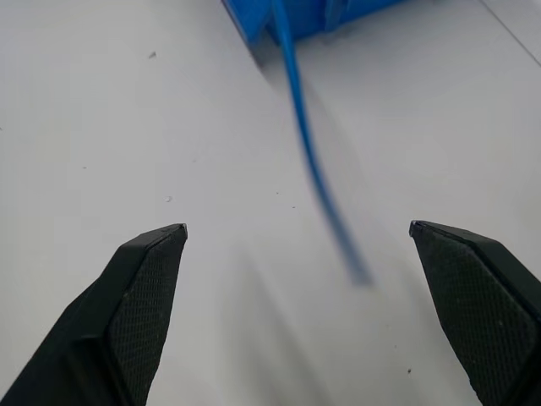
Point (x=329, y=387) is less than 30 cm from camera, true? Yes or no?

Yes.

Point (x=282, y=299) is less than 8.2 cm from camera, true? Yes or no?

No.

Point (x=328, y=24) is less than 30 cm from camera, true? Yes or no?

Yes.

